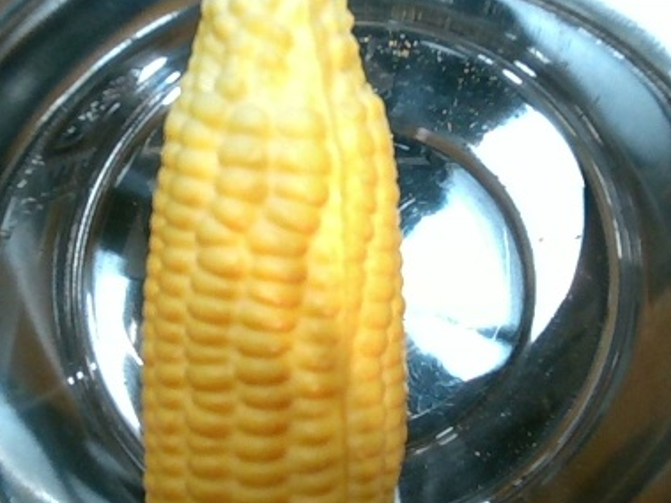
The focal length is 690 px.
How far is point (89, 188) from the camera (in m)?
0.203
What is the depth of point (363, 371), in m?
0.108
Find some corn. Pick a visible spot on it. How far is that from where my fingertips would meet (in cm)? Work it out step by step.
Where the fingertips would meet: at (288, 498), depth: about 16.4 cm
Corn: at (271, 342), depth: about 10.1 cm
Ahead = object depth - fingertip depth = 10.1 - 16.4 = -6.3 cm
Right of the fingertips: about 0.2 cm
Down from the fingertips: about -4.6 cm
Total distance = sqrt(ahead^2 + right^2 + down^2) = sqrt((-6.3)^2 + 0.2^2 + (-4.6)^2) = 7.8 cm
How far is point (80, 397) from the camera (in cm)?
21.7
